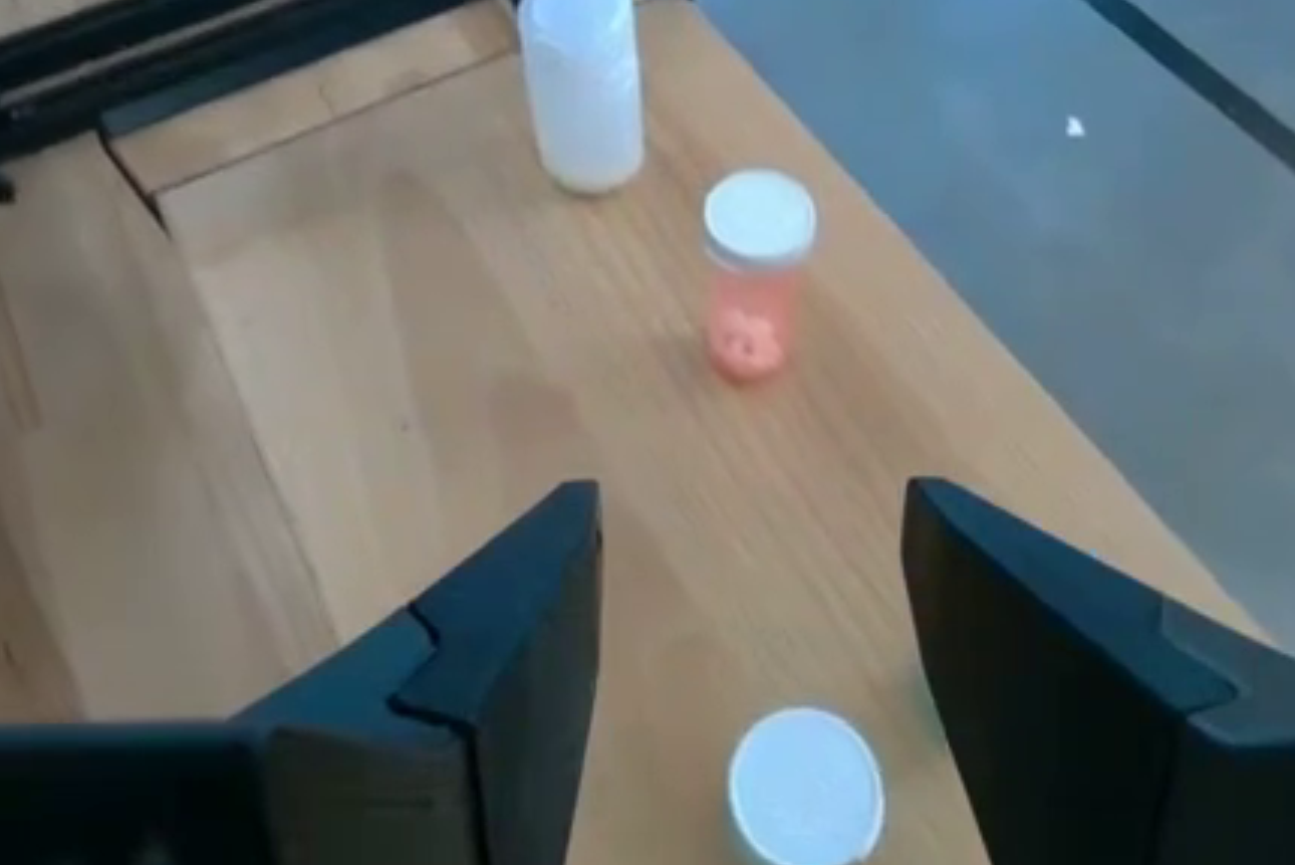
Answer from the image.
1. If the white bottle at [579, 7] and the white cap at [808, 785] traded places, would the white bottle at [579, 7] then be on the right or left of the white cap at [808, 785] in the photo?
right
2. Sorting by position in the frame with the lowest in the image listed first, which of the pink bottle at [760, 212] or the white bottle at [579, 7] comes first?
the pink bottle
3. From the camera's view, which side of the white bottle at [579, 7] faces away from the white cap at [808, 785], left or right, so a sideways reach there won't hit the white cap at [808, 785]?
left
